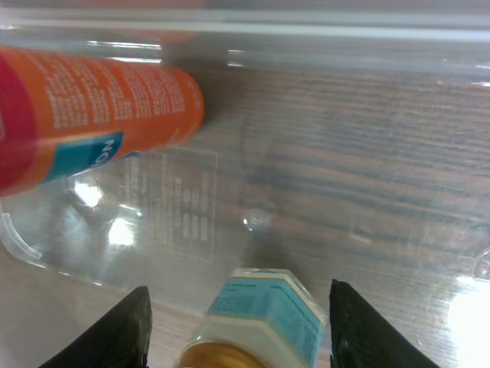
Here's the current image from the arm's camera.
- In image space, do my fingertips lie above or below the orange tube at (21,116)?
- below
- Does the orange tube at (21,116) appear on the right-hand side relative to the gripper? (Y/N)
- N
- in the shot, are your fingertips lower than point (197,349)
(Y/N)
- N
